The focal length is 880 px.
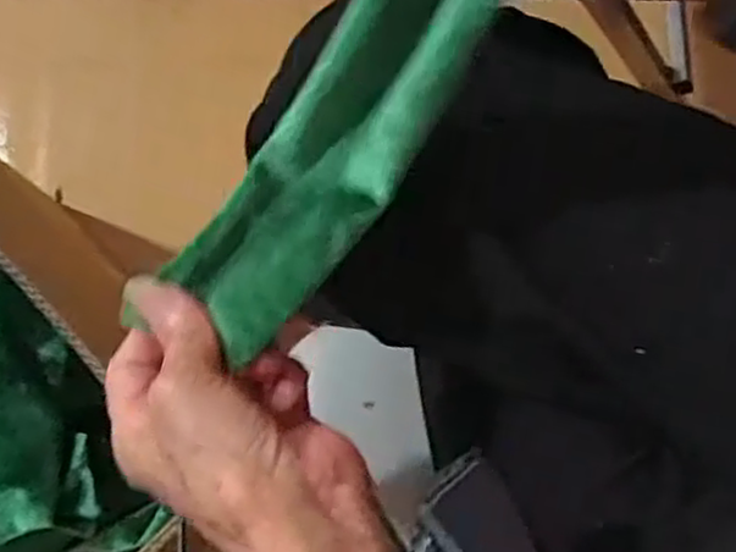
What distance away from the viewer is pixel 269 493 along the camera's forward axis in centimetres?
27.6

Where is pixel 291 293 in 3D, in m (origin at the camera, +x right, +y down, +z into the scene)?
(-0.028, 0.006, 0.325)

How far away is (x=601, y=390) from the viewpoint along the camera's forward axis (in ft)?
1.105

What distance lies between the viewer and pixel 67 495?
1.984 ft

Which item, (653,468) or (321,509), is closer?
(321,509)

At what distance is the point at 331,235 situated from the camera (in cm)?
31.9

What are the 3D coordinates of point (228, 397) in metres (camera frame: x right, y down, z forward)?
(-0.045, 0.040, 0.294)

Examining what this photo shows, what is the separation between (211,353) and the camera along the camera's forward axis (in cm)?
31.5

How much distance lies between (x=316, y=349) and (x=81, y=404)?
10.36 inches

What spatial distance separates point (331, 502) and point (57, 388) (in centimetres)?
41.0

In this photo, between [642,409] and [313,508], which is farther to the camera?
[642,409]

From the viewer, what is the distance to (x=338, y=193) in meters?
0.316

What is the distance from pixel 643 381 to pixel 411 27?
0.159 meters

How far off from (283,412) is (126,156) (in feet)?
1.969

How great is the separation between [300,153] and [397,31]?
5.8 centimetres

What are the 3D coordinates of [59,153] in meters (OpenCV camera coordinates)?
(-0.309, -0.124, 0.909)

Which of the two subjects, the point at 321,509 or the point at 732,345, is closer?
the point at 321,509

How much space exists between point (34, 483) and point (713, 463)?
1.473 feet

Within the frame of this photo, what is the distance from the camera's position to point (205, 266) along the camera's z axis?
342 millimetres

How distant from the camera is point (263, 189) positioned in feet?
1.086

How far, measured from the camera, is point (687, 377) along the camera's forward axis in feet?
1.082
